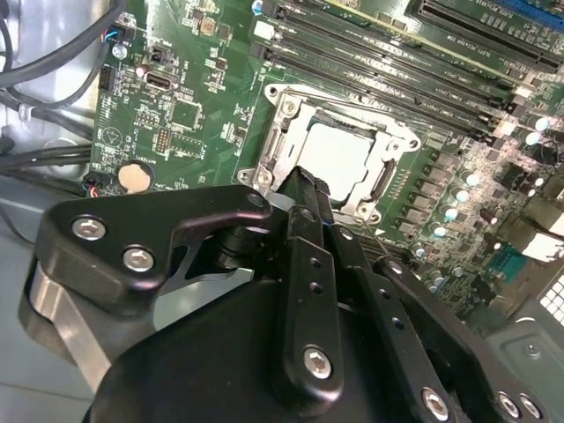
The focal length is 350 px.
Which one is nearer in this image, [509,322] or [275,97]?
[275,97]

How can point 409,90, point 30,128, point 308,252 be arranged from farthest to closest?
point 30,128
point 409,90
point 308,252

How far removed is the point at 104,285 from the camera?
6.7cm

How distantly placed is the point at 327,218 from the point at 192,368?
0.306ft

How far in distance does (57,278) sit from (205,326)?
0.031 metres

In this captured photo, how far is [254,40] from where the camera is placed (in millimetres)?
194

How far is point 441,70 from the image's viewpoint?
7.92 inches

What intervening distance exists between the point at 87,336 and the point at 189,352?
20 mm

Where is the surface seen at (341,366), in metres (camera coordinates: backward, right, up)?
(-0.066, 0.012, -0.030)

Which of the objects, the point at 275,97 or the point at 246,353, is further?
the point at 275,97

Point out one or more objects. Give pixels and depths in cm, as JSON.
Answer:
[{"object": "cpu", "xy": [339, 159], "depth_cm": 21.8}]

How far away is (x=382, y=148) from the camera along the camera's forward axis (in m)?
0.216

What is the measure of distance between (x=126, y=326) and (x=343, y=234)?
0.273ft

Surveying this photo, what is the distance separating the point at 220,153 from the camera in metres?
0.223

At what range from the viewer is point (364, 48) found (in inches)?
7.65

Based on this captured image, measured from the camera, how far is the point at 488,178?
0.767 ft

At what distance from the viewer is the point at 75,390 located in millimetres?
142

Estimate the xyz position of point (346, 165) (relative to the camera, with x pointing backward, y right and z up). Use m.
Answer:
(-0.220, 0.041, 0.027)
